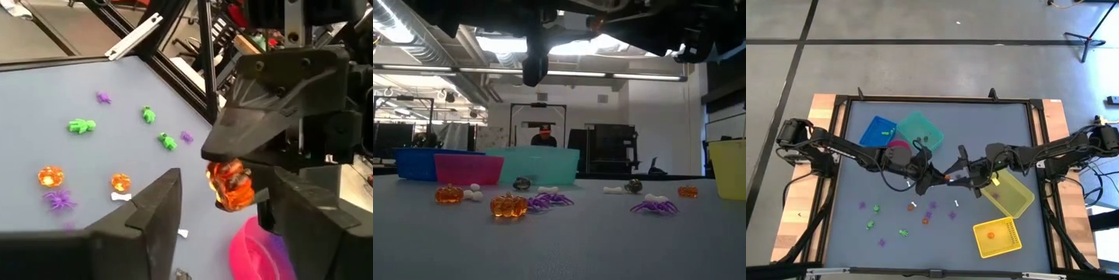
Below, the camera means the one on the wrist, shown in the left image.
What is the depth value of the small orange pumpkin @ column 228, row 185, in cm? A rough figure will do. Write numbers in words.
=> ten centimetres
